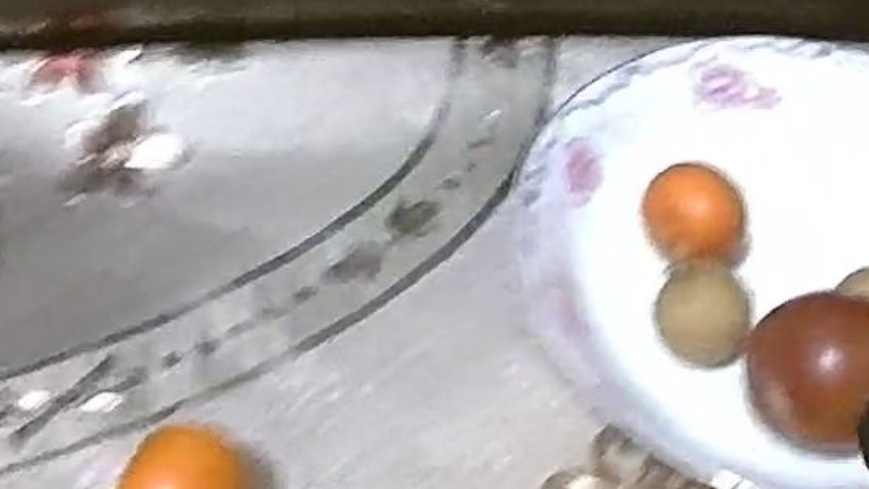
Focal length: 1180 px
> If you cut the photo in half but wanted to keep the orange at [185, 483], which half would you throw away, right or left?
Right
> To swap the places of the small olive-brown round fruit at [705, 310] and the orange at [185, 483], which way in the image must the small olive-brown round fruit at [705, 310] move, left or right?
Left
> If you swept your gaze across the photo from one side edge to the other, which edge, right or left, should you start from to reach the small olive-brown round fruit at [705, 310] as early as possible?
Right
